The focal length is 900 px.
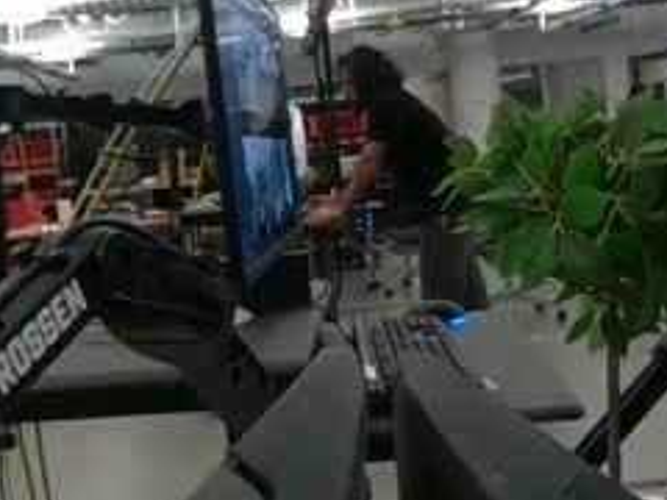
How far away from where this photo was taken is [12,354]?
0.400 metres

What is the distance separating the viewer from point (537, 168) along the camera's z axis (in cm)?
57.8

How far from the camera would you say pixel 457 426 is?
0.083 m

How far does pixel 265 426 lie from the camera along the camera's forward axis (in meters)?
0.084

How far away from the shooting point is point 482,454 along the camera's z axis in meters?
0.077
